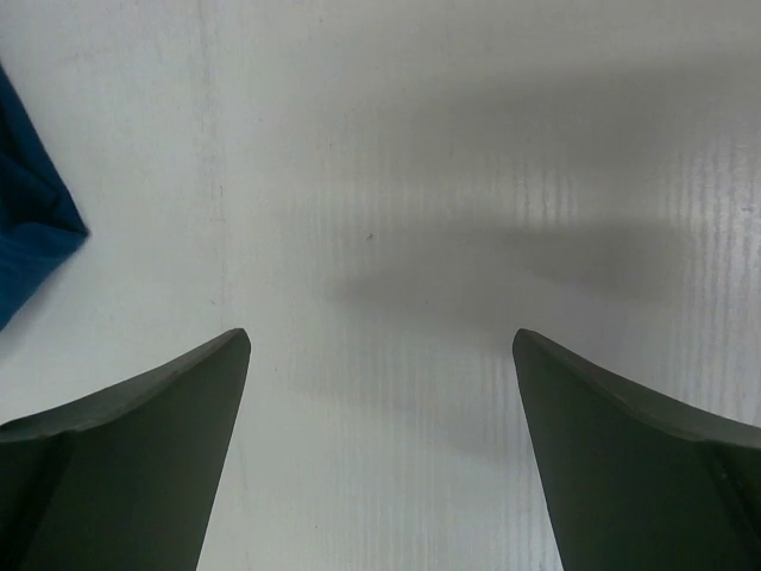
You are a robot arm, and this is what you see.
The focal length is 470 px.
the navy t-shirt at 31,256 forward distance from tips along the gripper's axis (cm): 10.8
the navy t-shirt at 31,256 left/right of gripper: left
